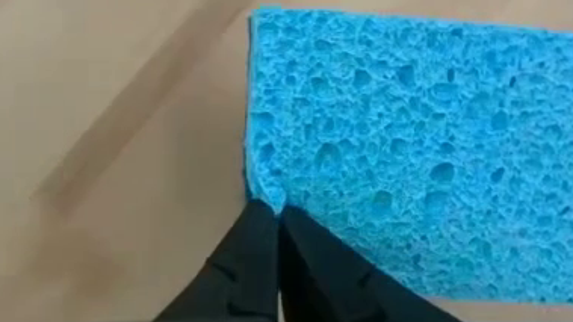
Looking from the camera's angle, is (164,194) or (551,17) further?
(551,17)

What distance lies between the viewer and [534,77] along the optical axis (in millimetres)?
122

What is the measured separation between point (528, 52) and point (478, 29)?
1.3 cm

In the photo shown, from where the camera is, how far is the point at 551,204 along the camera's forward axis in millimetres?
124

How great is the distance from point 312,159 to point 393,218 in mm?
23

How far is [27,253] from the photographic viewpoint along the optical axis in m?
0.15

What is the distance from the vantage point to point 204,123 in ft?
0.56

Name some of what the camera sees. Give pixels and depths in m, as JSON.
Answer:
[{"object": "sponge", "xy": [473, 156], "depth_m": 0.120}]

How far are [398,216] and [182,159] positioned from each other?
3.17 inches

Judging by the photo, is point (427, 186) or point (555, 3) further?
point (555, 3)

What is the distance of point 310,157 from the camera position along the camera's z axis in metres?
0.11

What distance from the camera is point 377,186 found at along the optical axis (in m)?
0.12

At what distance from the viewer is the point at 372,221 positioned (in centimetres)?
11.6

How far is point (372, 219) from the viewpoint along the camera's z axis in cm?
11.5

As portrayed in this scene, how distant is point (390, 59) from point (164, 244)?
0.312 feet

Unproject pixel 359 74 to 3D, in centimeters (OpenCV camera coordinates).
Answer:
(1.7, -2.0, 11.6)

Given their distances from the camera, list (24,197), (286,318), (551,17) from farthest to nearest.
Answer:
1. (551,17)
2. (24,197)
3. (286,318)

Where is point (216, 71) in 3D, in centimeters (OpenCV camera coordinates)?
(-2.5, -3.2, 17.3)
